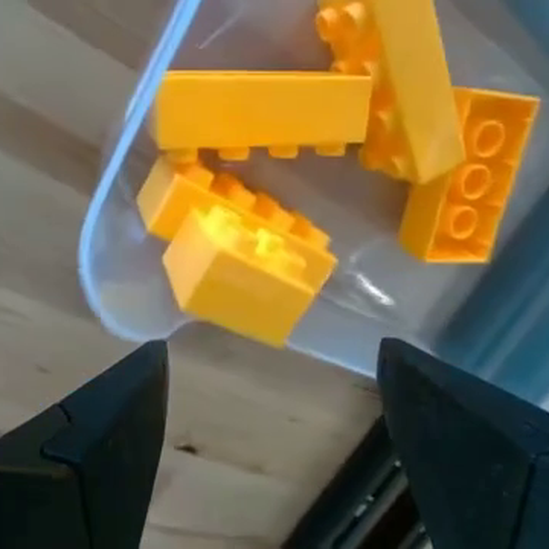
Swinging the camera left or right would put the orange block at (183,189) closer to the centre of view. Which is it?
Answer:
Left.
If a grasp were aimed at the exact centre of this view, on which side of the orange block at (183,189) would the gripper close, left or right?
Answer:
Right.
